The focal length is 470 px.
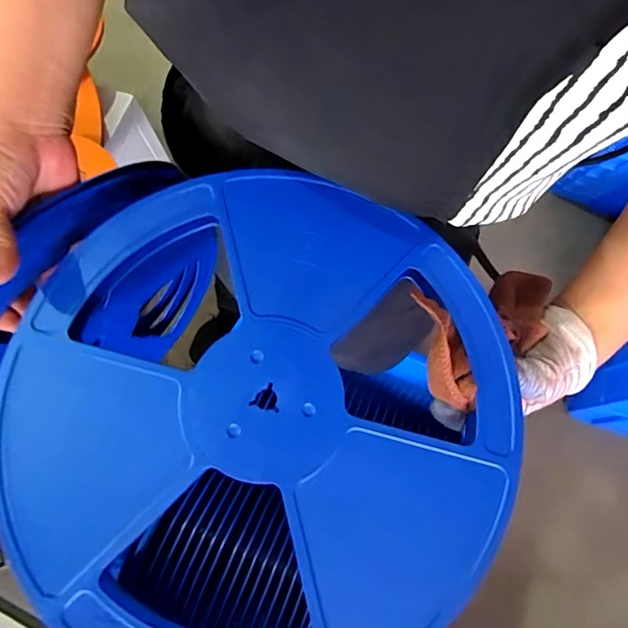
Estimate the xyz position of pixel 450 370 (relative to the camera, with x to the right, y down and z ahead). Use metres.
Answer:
(0.089, 0.036, 0.301)

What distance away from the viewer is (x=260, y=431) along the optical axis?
0.978 ft

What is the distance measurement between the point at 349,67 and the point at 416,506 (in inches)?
9.84

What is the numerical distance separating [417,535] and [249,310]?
0.575ft

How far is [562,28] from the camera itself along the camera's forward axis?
0.166m

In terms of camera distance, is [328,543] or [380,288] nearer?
[328,543]

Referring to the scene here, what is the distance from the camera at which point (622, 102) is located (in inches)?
7.65

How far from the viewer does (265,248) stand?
32.7cm

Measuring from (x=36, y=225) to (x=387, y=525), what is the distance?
0.298 metres

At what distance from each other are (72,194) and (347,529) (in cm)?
28.9

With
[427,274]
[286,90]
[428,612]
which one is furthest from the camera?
[427,274]

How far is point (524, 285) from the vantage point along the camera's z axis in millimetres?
394

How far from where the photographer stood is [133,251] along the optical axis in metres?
0.333

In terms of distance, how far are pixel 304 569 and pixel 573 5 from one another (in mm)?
301

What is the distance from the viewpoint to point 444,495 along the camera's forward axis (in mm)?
293

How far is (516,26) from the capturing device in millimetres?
173

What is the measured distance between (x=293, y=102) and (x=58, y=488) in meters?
0.258

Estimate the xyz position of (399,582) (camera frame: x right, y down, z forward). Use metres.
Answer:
(0.051, 0.156, 0.280)

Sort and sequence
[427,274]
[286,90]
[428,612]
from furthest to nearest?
[427,274]
[428,612]
[286,90]

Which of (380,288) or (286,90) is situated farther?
(380,288)

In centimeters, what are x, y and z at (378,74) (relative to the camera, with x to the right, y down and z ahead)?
(2.9, -10.8, 20.6)

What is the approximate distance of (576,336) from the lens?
35.5 centimetres
